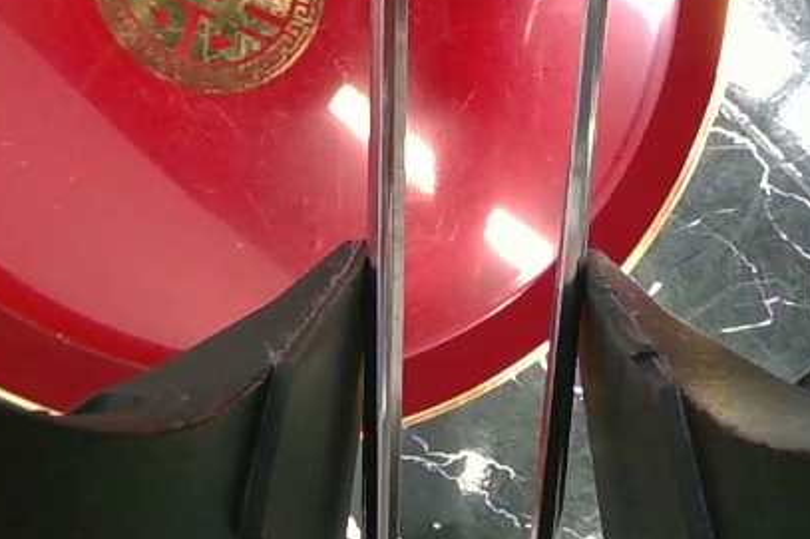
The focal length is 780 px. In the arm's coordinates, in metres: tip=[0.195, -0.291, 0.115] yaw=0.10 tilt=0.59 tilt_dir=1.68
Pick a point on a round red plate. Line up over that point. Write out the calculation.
Round red plate: at (110, 72)
Where the gripper would land: (481, 142)
Offset right in the picture ≈ -0.116 m
Offset up in the picture ≈ 0.020 m
Picture right, in the arm's axes = (cos(yaw), sin(yaw)) = (cos(0.10), sin(0.10)) = (0.995, 0.100)
Picture up, in the arm's axes = (-sin(yaw), cos(yaw)) = (-0.100, 0.995)
Move = offset right × picture right + offset up × picture up = -0.116 × (0.995, 0.100) + 0.020 × (-0.100, 0.995) = (-0.117, 0.008) m
Target = tip + move = (0.195, -0.291) + (-0.117, 0.008) = (0.078, -0.283) m
Distance to move = √((-0.117)² + 0.008²) = 0.117 m
Lined up before moving (within 0.02 m)? 0.117 ≥ 0.02, so no
